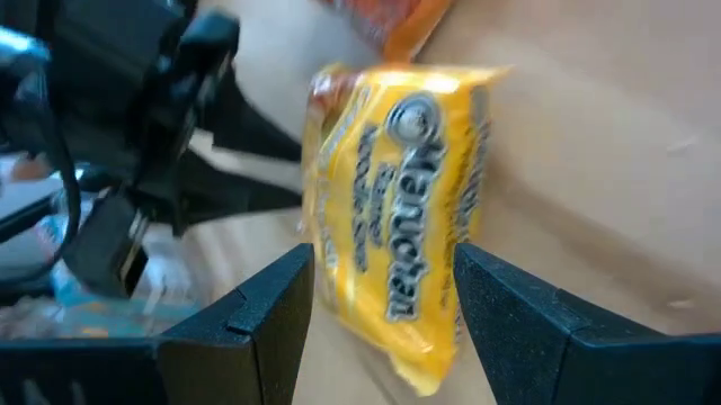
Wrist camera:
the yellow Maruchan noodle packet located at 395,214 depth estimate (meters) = 0.15
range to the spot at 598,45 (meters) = 0.14
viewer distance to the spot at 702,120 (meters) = 0.12
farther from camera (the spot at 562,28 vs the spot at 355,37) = spot at 355,37
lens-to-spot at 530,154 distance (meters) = 0.15
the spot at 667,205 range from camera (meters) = 0.12
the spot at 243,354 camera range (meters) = 0.05
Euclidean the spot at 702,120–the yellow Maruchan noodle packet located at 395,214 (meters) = 0.11
